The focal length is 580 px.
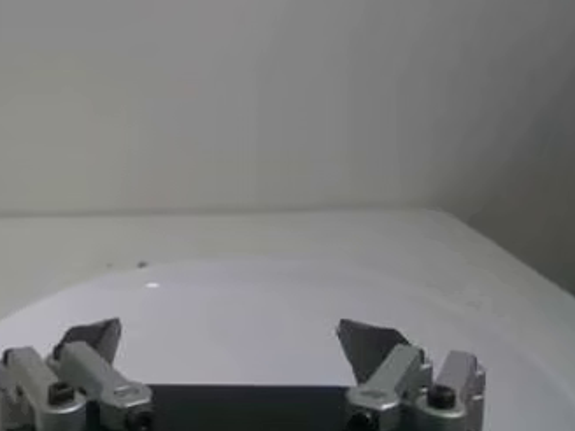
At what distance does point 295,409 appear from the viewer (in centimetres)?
15.7

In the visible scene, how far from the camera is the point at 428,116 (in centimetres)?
65.7

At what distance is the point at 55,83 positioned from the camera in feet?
1.91

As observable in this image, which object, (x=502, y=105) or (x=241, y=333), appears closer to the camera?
(x=241, y=333)

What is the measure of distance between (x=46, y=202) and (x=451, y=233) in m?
0.44

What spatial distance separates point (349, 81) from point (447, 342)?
0.34m

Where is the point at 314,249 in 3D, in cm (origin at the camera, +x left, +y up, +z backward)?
(-2.3, -3.2, -55.5)

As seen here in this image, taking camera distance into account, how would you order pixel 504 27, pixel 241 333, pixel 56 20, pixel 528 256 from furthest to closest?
pixel 528 256 > pixel 504 27 > pixel 56 20 > pixel 241 333

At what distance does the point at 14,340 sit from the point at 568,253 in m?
0.65

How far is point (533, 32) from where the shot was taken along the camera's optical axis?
25.43 inches

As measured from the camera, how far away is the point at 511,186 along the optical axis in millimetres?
700

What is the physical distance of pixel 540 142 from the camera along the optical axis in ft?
2.26

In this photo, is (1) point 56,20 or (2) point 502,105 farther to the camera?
(2) point 502,105

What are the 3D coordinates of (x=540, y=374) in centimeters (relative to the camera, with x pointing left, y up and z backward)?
(-13.0, -8.2, -32.3)

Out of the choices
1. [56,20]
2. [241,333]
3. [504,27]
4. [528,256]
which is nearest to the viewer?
[241,333]

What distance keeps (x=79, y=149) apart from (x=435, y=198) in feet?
1.34

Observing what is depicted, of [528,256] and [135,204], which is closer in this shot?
[135,204]

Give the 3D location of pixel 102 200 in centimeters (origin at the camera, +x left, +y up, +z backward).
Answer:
(21.0, 1.7, -62.8)

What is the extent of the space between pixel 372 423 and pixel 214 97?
1.661 ft

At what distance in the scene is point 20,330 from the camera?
1.082 feet

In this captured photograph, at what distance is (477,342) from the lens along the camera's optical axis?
367 mm

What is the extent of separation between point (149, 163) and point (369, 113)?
248 mm

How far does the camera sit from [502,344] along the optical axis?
0.36m
